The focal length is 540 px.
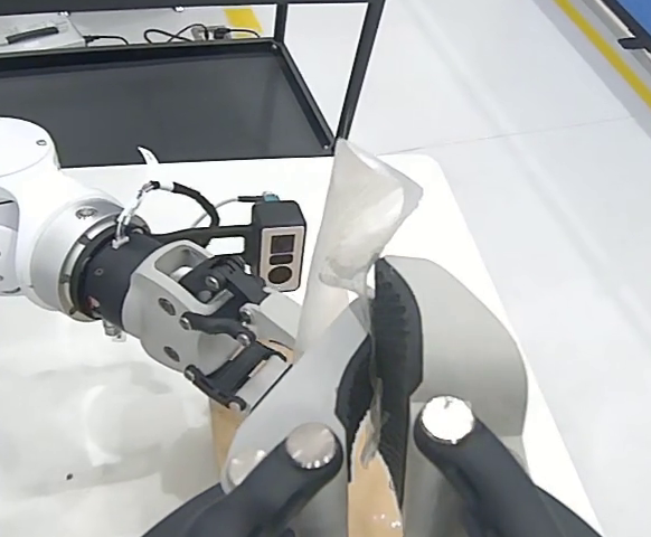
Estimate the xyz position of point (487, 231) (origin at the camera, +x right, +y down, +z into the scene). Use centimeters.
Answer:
(45.2, -8.5, 155.1)

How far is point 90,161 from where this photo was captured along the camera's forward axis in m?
0.932

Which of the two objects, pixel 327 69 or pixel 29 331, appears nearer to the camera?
pixel 29 331

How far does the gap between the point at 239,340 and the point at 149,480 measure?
29.7 centimetres

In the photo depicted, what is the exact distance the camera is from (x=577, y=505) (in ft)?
1.890

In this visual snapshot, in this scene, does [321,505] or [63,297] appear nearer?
[321,505]

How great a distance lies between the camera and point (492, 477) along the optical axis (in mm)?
74

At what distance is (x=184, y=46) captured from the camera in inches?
42.97

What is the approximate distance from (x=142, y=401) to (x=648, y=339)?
1.412 meters

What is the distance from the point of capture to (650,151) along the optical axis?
1957 mm

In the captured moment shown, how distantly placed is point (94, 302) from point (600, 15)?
2885 millimetres

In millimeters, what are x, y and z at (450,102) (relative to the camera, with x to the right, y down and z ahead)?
(410, -552, 1853)

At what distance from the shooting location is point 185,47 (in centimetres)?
109.1

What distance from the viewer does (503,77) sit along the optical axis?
6.598 feet

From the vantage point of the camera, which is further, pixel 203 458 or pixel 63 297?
pixel 203 458

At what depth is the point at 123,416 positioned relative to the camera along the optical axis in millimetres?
549

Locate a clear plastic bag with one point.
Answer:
(360, 218)

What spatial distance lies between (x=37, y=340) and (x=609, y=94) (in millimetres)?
2248
